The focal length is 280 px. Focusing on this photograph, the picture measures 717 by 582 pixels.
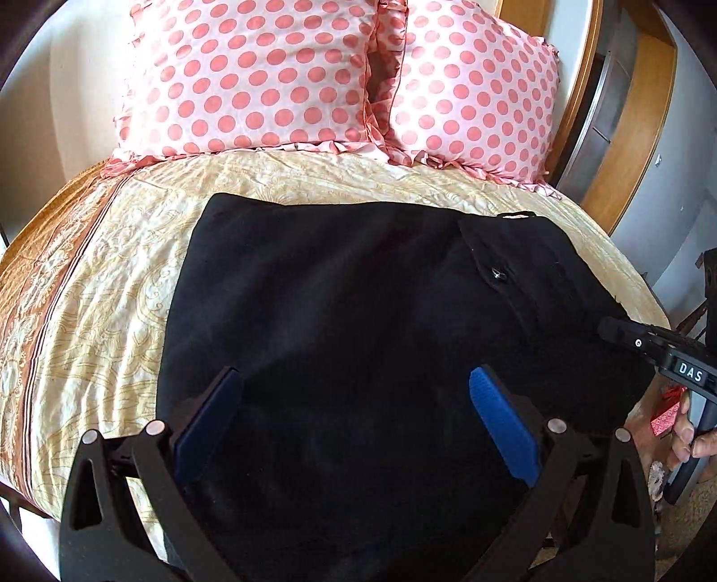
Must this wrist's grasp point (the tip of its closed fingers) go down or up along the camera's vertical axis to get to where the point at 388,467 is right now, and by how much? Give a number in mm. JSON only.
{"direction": "down", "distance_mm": 44}

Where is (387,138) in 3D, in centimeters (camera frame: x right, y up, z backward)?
(5.9, 30.0, -47.0)

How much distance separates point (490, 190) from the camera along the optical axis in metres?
0.439

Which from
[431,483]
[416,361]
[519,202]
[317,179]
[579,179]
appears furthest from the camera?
[579,179]

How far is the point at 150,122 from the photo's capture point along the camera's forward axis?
0.978ft

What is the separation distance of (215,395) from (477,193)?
46.0cm

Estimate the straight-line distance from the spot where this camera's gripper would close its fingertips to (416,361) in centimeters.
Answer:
3.2

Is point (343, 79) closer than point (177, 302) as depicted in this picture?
No

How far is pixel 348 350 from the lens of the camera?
0.133 meters

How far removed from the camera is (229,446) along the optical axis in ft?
0.330

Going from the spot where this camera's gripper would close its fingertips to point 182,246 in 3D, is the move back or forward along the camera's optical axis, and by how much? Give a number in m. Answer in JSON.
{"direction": "forward", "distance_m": 0.087}

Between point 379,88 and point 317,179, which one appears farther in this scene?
point 379,88

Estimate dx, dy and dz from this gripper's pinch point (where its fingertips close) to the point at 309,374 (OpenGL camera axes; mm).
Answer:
(-22, -3, 7)

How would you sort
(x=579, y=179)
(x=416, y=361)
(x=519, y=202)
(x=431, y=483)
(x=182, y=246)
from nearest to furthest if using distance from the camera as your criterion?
(x=431, y=483)
(x=416, y=361)
(x=182, y=246)
(x=519, y=202)
(x=579, y=179)

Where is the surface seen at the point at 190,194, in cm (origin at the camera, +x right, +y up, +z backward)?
(-20.5, 12.2, -27.8)

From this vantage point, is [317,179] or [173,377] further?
[317,179]

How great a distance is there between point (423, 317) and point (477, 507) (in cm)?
11.1

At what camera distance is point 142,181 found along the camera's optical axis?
11.65 inches

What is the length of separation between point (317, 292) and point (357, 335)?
0.104 ft

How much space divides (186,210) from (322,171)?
0.191m

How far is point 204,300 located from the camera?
0.141m

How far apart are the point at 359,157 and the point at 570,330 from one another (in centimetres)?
38.9

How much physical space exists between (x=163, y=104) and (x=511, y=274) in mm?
536

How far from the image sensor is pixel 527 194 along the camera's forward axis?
0.489m

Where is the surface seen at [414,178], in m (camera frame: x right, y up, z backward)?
(0.088, 0.177, -0.394)

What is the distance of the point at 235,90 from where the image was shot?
1.031 ft

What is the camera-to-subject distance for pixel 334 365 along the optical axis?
128 millimetres
